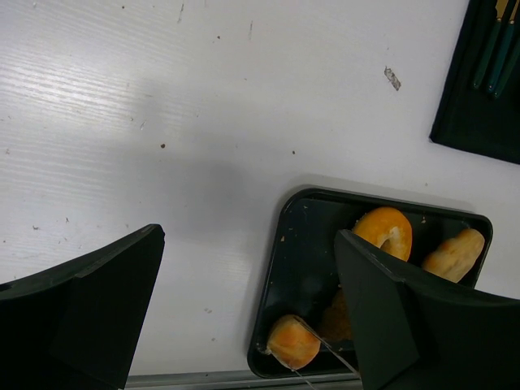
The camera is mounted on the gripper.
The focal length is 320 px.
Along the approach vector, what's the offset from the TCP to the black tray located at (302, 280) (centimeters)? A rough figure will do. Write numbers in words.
Nine centimetres.
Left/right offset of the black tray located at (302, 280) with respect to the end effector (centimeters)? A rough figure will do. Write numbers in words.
Six centimetres to the right.
